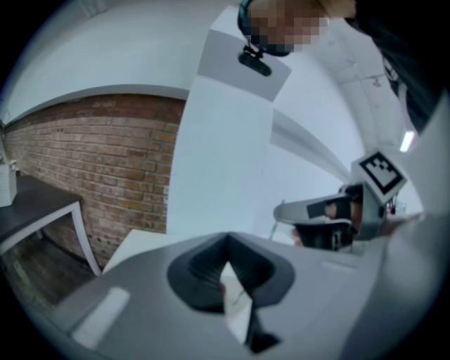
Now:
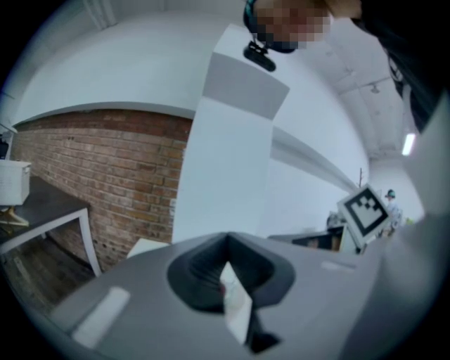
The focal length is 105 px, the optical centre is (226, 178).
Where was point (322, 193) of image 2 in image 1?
[320, 182]
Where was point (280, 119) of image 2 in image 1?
[281, 101]
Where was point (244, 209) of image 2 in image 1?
[242, 196]
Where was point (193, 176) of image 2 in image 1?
[186, 160]
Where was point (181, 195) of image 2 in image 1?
[173, 181]
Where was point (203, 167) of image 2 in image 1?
[197, 150]
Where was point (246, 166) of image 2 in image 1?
[244, 149]
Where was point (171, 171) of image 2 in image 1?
[163, 157]
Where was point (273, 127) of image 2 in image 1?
[274, 110]
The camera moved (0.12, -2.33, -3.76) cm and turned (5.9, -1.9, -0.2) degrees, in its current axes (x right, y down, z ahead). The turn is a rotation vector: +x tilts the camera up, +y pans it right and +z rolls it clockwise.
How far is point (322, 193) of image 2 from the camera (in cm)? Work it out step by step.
Same point in image 1: (320, 182)
Lens distortion: too large to triangulate
Estimated depth ≈ 101.2 cm
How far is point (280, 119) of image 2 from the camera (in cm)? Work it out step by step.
Same point in image 1: (281, 101)
Lens distortion: too large to triangulate
Estimated depth ≈ 59.0 cm
